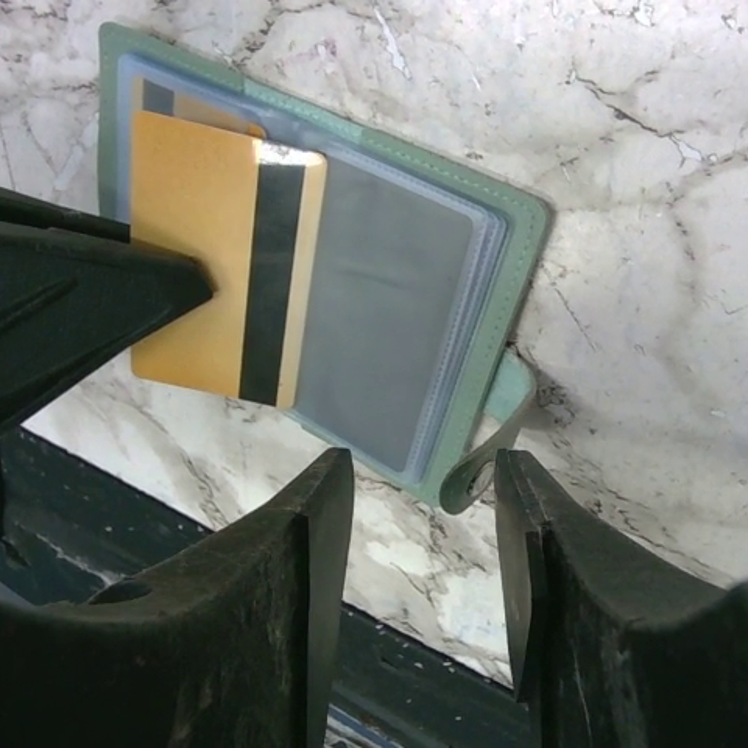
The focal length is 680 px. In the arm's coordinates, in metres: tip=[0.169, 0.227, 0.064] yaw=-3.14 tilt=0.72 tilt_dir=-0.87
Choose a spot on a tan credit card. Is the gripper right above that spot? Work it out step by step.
Tan credit card: pixel (225, 186)
Spot straight below the gripper: (519, 388)
Offset right in the picture ≈ -0.085 m
Offset up in the picture ≈ 0.054 m
Picture right, in the arm's axes = (cos(yaw), sin(yaw)) = (cos(-3.14), sin(-3.14)) = (-1.000, -0.002)
Picture up, in the arm's axes = (-sin(yaw), cos(yaw)) = (0.002, -1.000)
Move = offset right × picture right + offset up × picture up = -0.085 × (-1.000, -0.002) + 0.054 × (0.002, -1.000) = (0.085, -0.054) m
New position = tip + move = (0.169, 0.227) + (0.085, -0.054) = (0.254, 0.173) m
Length of the move = √(0.085² + (-0.054)²) = 0.101 m
Lined up (within 0.02 m)? 0.101 ≥ 0.02, so no
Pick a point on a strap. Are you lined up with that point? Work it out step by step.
Strap: pixel (508, 398)
Spot straight below the gripper: (519, 388)
Offset right in the picture ≈ -0.004 m
Offset up in the picture ≈ -0.004 m
Picture right, in the arm's axes = (cos(yaw), sin(yaw)) = (cos(-3.14), sin(-3.14)) = (-1.000, -0.002)
Picture up, in the arm's axes = (-sin(yaw), cos(yaw)) = (0.002, -1.000)
Move = offset right × picture right + offset up × picture up = -0.004 × (-1.000, -0.002) + (-0.004) × (0.002, -1.000) = (0.004, 0.004) m
New position = tip + move = (0.169, 0.227) + (0.004, 0.004) = (0.173, 0.231) m
Length of the move = √(0.004² + 0.004²) = 0.006 m
Lined up (within 0.02 m)? 0.006 < 0.02, so yes
